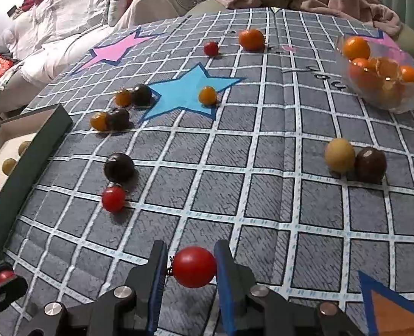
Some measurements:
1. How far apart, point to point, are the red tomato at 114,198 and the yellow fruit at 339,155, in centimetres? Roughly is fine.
17
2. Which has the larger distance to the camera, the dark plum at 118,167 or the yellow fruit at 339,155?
dark plum
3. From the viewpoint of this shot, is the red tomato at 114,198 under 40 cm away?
yes
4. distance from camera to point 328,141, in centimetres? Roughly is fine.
18
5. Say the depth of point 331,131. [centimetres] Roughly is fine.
19
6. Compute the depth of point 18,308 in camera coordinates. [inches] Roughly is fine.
5
